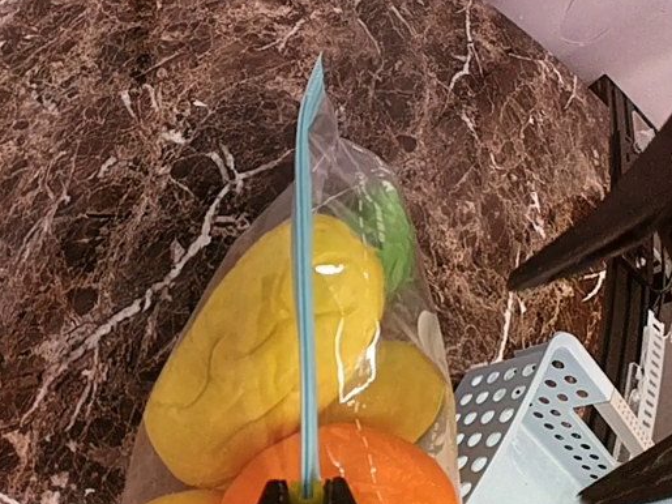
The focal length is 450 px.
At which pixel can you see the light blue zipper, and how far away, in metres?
(303, 269), 0.099 metres

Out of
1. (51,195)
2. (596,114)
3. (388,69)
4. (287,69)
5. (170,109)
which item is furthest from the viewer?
(596,114)

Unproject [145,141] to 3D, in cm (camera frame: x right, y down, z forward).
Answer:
(-11.5, -6.8, 25.1)

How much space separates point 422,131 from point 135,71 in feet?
0.714

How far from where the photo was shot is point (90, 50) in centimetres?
25.4

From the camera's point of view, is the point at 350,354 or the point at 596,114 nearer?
the point at 350,354

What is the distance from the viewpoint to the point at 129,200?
23.6 centimetres

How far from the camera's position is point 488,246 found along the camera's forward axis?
330 millimetres

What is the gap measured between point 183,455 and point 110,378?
0.370 ft

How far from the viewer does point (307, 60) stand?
32.0 centimetres

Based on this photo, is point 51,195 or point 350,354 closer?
point 350,354

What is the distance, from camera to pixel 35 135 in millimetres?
223

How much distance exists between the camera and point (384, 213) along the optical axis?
5.63 inches

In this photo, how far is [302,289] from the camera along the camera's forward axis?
0.322ft

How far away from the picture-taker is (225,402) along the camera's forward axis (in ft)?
0.383

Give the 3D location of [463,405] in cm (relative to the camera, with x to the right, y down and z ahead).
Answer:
(7.6, 8.9, 24.5)

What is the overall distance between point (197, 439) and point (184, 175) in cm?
17.8

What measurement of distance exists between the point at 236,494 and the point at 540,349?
0.175 metres
